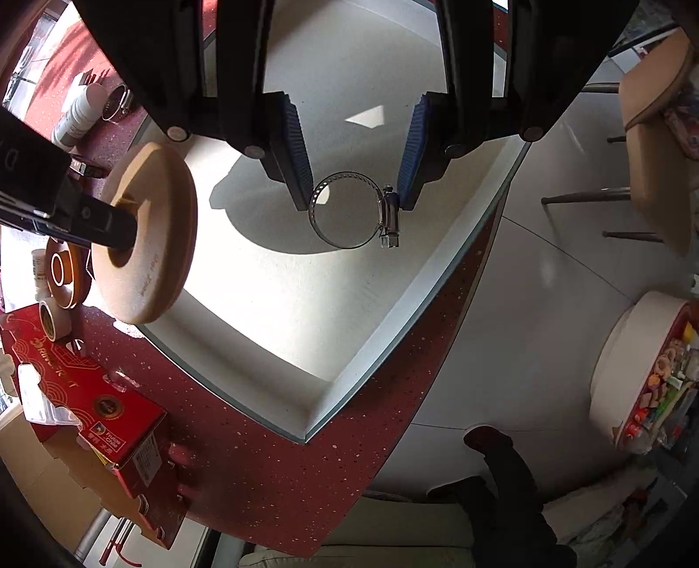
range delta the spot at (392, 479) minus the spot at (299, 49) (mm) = 768
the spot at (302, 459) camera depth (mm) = 204
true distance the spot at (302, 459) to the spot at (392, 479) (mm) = 985
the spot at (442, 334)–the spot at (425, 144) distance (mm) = 139
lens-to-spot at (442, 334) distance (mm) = 179
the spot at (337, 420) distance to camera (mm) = 194
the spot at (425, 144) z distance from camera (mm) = 72
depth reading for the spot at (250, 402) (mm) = 159
